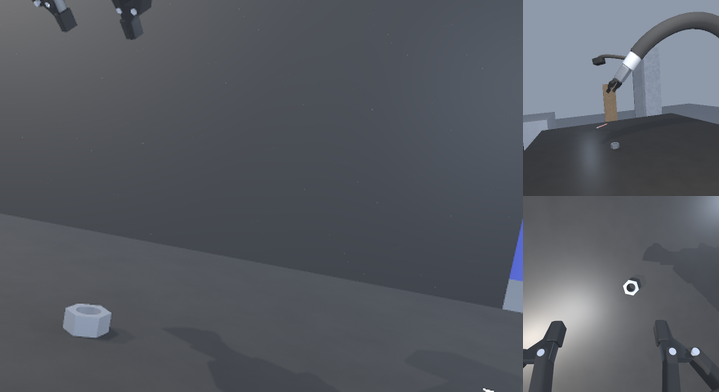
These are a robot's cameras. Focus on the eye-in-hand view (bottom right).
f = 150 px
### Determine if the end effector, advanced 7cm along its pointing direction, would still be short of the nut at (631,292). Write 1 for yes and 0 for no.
1

